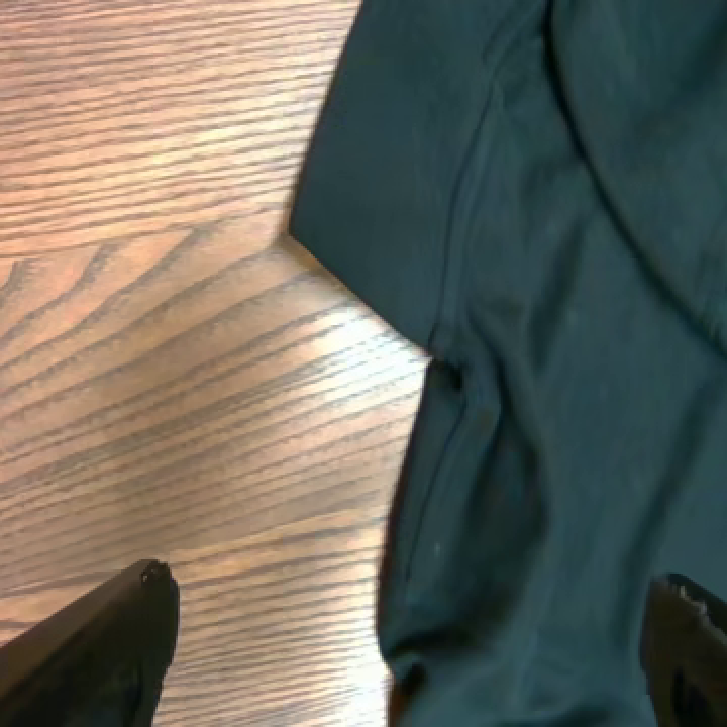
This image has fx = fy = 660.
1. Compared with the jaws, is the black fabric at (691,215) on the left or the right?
Right
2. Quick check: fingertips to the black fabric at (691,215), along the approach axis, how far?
Approximately 19.9 cm
